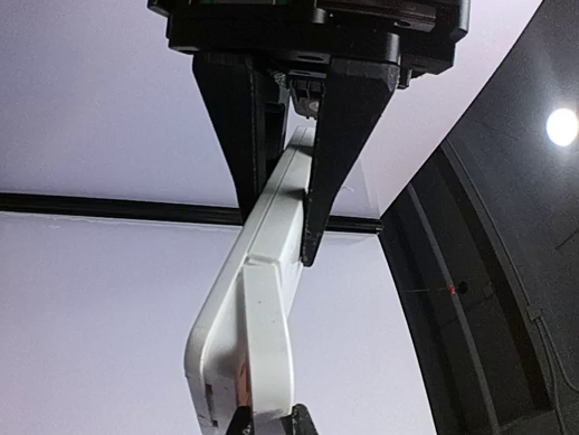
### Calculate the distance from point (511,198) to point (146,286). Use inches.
96.6 in.

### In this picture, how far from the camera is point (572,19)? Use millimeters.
1865 mm.

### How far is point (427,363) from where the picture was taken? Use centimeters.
255.7 cm.

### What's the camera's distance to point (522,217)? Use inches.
88.0 in.

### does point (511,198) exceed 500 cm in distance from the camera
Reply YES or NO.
NO.

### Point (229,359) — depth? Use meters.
0.085 m.

